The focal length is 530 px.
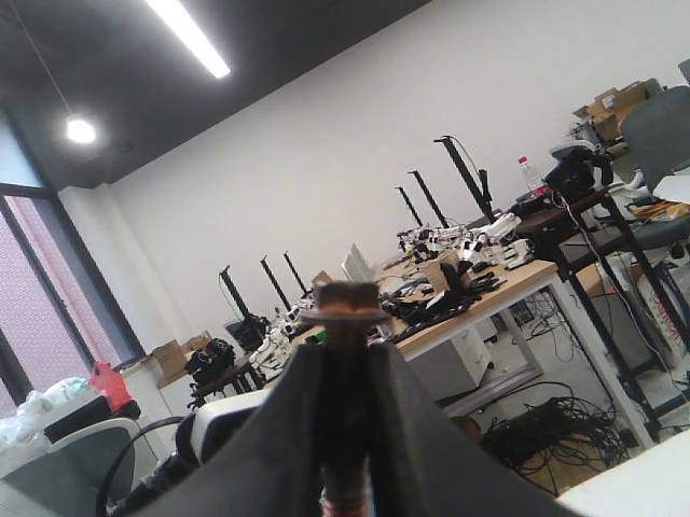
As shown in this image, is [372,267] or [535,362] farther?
[372,267]

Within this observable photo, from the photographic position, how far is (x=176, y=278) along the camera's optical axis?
16.760ft

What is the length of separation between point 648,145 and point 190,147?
3833mm

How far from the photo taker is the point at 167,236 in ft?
16.825

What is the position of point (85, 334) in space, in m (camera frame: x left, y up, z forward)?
(2.046, -0.795, 4.206)

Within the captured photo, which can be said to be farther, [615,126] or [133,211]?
[133,211]

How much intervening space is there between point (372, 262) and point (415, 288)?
2.331 metres

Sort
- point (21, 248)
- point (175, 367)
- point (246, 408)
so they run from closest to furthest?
point (246, 408)
point (21, 248)
point (175, 367)

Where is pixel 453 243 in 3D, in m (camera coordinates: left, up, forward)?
(-0.599, -0.056, 2.930)

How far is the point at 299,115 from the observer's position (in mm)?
4886

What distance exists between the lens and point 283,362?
242.5 centimetres

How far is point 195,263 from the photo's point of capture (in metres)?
5.072

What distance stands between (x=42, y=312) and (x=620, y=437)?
12.003 ft

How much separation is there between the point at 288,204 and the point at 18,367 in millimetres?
2455

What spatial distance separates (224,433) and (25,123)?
5.561m

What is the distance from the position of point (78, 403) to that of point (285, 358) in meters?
1.364

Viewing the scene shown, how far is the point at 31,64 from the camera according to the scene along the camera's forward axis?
175.62 inches

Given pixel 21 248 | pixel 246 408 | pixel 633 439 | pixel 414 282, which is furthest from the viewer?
pixel 21 248

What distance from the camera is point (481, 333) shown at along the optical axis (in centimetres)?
357.3

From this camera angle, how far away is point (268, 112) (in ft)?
16.207

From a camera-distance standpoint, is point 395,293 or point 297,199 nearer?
point 395,293

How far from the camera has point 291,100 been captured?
490.0 cm

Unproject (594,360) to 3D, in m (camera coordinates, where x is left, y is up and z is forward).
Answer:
(-0.818, -0.416, 1.751)
